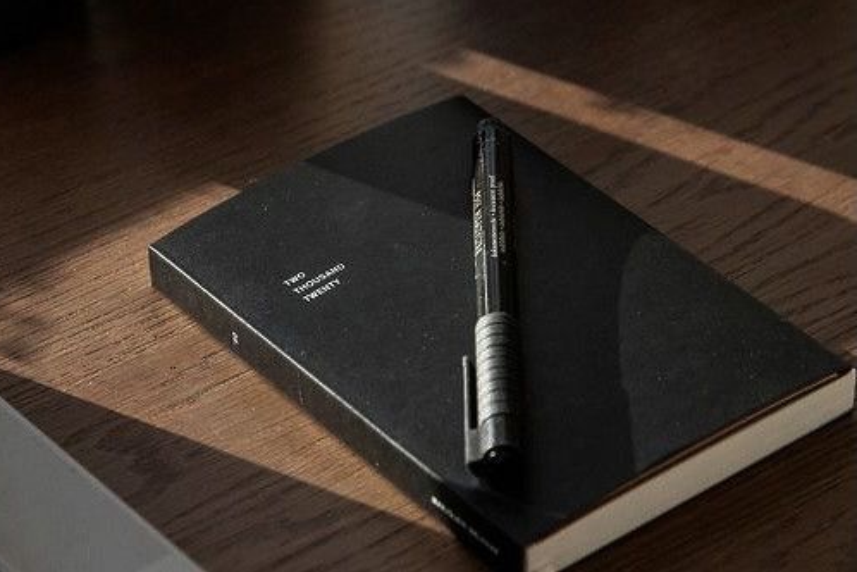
- how far away is the black pen located at <491, 309> from the camera in this shot
Answer in metres.
- 1.055 m
- Estimate depth: the notebook cover. Answer in metres.
- 1.065 m
- How much distance lies between the black pen located at <491, 309> and the notebook cover located at <406, 321>, point to point in metres?
- 0.026 m
- Less than 2 m between the lens and the spot at pixel <52, 331>?
- yes
- Can you measure the spot at pixel <334, 409> to the spot at pixel <143, 304> in metres?
- 0.086 m
- How far off is the spot at pixel <52, 331> from the spot at pixel <849, 404> in metres?
- 0.237 m
